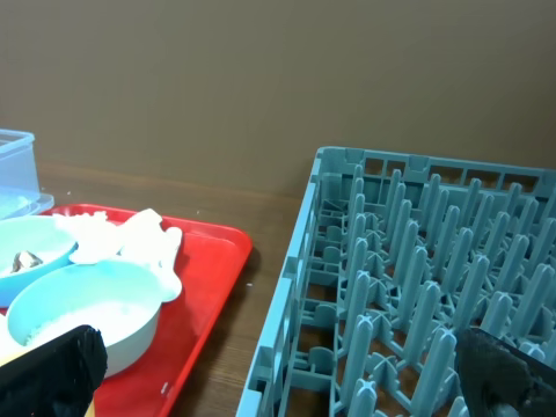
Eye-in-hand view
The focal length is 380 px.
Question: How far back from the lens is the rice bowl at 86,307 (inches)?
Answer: 13.6 in.

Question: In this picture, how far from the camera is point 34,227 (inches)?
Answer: 16.5 in.

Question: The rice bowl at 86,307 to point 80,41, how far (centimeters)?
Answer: 46.8 cm.

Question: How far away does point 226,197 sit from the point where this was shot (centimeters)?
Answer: 62.8 cm.

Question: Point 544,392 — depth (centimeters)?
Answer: 6.5 cm.

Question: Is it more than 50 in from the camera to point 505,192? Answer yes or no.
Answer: No.

